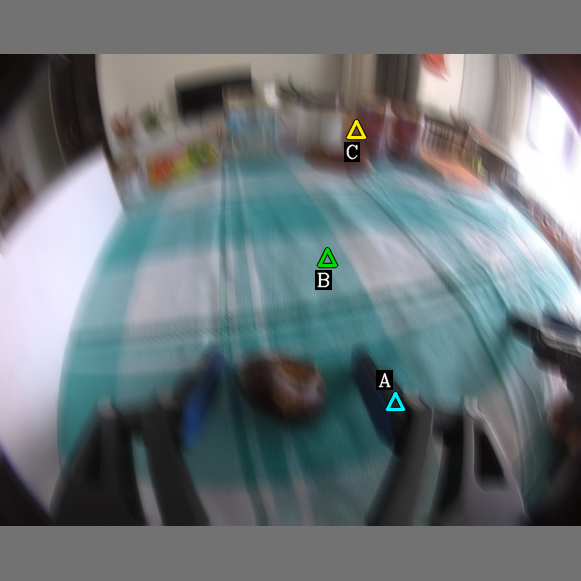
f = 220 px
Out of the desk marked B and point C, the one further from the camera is point C.
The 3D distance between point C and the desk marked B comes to 329 mm.
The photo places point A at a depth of 69 mm.
